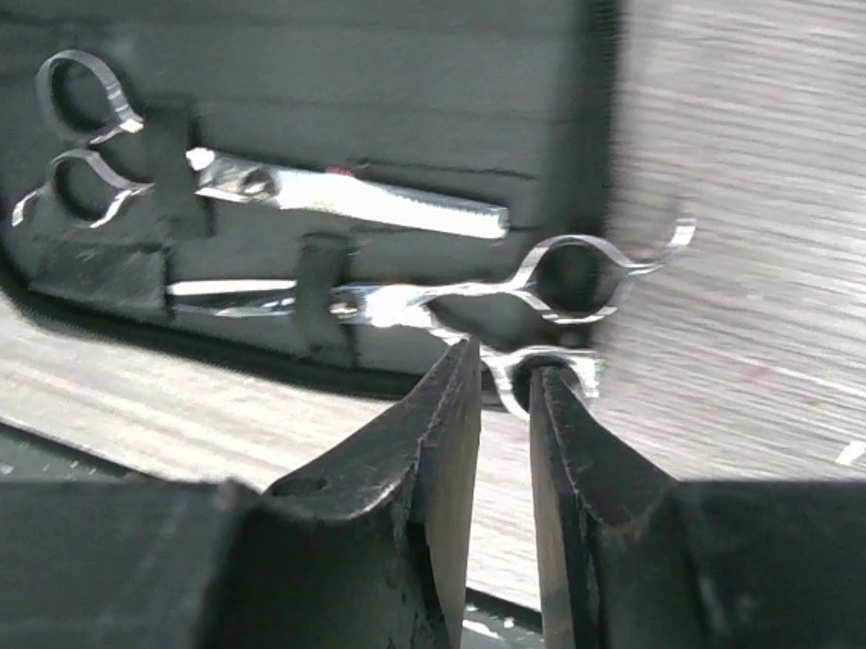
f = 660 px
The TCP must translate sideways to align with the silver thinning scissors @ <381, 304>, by 0.04 m to the left.
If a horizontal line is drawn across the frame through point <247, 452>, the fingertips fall above it.
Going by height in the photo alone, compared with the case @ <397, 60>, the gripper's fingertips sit lower.
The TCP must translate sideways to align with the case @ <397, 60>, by 0.03 m to the left.
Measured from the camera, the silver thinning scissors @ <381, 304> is 0.20 m away.
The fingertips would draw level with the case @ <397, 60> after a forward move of 0.08 m.
